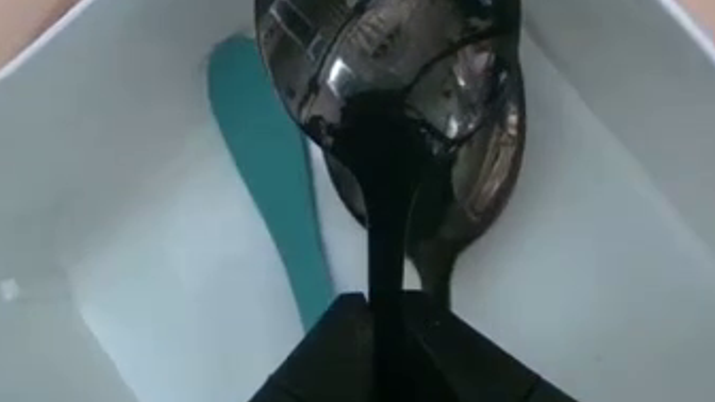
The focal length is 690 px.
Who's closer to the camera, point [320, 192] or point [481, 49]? point [481, 49]
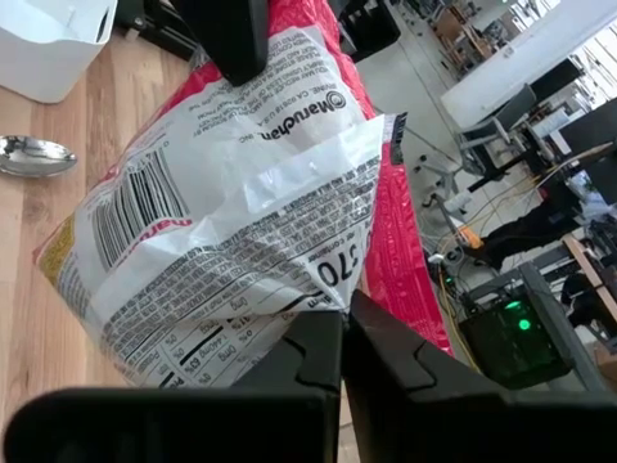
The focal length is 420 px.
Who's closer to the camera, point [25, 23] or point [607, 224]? point [25, 23]
